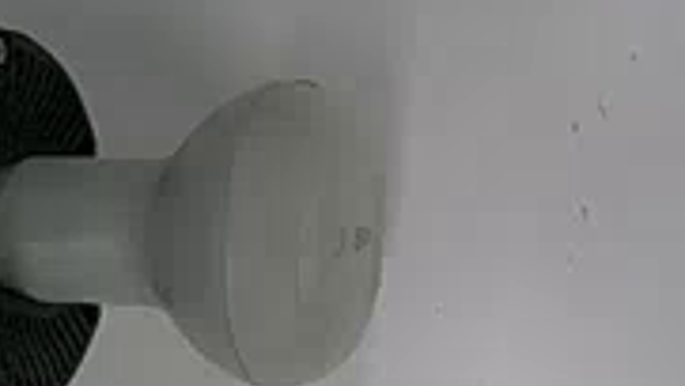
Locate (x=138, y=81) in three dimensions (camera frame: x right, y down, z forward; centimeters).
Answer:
(-5.6, -3.1, 22.8)

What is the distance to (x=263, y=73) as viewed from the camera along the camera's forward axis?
241 millimetres

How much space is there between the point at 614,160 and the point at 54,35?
0.617ft

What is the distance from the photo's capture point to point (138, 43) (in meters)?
0.228

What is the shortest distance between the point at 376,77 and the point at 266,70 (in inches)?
1.37

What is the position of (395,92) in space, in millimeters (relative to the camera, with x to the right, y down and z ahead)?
(16, -31, 257)

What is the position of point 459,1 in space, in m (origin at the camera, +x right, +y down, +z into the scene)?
(0.037, -0.061, 0.263)

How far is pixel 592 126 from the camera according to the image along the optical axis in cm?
28.5

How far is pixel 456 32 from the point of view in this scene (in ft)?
0.864

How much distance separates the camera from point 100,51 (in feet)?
0.735

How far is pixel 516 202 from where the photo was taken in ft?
0.904

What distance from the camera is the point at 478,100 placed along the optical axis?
0.878 ft

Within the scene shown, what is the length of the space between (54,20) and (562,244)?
177mm

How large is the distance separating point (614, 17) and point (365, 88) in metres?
0.098

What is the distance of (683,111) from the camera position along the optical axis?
0.982 ft

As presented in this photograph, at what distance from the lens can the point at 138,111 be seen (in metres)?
0.229
